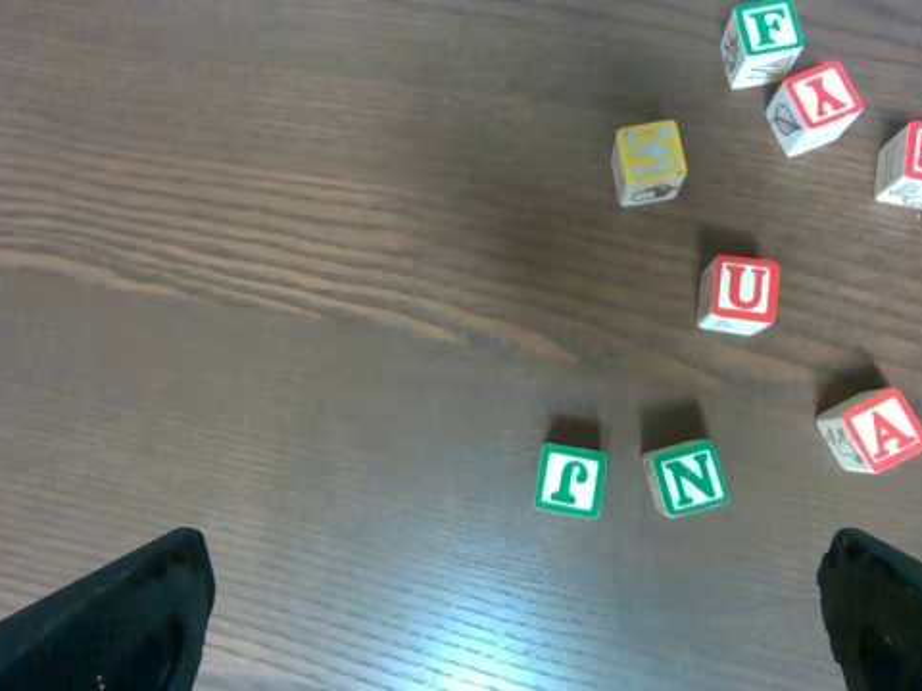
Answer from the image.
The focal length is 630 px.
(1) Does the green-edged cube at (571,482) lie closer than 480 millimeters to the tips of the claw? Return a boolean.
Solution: True
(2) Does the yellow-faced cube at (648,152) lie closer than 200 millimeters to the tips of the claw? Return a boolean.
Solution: False
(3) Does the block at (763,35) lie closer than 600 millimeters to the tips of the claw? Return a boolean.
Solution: True
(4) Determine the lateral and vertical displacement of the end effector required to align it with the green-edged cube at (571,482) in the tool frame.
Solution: 29 millimeters to the right, 110 millimeters down
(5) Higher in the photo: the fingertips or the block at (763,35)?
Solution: The block at (763,35)
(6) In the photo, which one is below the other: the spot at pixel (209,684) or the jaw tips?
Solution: The spot at pixel (209,684)
